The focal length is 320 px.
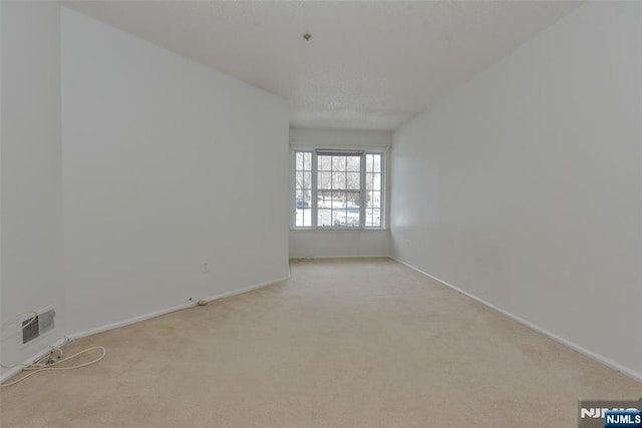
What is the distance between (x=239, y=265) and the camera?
13.0 ft

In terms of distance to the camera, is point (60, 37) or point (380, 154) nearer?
point (60, 37)

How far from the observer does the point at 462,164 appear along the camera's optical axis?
3.97 meters

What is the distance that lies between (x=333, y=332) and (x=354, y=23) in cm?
255

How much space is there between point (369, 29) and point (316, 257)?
444cm

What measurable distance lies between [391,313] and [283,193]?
2.23m

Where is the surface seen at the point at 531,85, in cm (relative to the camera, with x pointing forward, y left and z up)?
(284, -184, 113)

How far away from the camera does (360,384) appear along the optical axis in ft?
6.37

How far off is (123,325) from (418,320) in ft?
8.69

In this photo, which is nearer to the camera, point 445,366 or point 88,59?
point 445,366

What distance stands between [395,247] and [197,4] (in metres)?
5.03

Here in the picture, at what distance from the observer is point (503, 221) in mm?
3217

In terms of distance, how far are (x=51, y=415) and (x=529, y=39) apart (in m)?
4.24

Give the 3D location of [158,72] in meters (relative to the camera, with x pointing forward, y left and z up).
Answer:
(3.08, 1.54, 1.34)

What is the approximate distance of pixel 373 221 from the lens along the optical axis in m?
6.80

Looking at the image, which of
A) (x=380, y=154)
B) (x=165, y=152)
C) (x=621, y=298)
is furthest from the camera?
(x=380, y=154)

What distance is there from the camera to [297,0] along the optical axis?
235 centimetres

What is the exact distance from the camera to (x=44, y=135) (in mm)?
2320

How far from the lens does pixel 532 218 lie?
2.84 metres

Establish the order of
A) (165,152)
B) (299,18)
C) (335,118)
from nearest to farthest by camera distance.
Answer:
(299,18), (165,152), (335,118)

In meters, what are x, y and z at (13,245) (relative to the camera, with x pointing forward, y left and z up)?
(2.06, 1.96, -0.20)

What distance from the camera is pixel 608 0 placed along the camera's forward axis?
2154mm
